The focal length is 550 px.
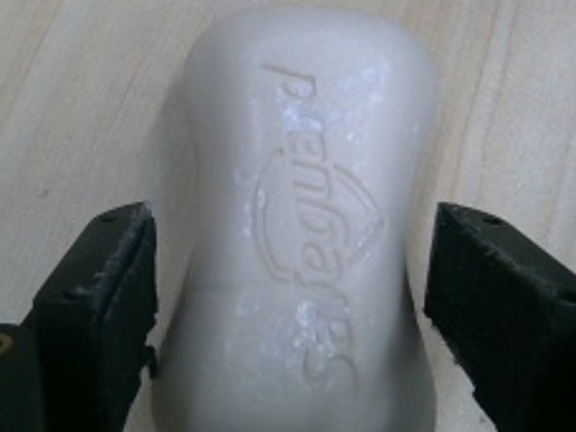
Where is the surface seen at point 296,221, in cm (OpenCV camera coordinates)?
(0.1, 0.1, 9.6)

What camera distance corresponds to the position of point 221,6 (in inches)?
5.29

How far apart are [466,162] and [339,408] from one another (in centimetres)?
6.7

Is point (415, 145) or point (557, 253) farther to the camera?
point (557, 253)

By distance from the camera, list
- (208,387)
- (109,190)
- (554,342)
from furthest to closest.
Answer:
1. (109,190)
2. (208,387)
3. (554,342)

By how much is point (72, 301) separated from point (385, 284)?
54mm

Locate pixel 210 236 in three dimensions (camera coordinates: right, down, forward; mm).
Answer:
(-12, 3, 86)

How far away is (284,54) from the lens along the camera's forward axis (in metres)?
0.103

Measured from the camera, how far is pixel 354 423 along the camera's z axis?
0.302 feet

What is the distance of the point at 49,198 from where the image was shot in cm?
12.2

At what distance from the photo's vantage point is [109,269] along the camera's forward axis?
0.237 feet

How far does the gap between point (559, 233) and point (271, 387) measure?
0.078m

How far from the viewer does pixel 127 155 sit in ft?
0.411

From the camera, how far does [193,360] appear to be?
0.303 feet

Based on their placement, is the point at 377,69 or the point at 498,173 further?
the point at 498,173

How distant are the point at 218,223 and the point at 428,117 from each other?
4.9 centimetres

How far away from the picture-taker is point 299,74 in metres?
0.102

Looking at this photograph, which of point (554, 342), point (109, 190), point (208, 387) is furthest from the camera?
point (109, 190)

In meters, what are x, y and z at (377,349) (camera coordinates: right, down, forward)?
(0.015, 0.023, 0.094)

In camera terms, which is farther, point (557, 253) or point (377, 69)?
point (557, 253)

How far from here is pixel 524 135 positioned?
0.436 feet

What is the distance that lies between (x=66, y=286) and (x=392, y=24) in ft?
0.272

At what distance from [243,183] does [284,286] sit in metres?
0.020
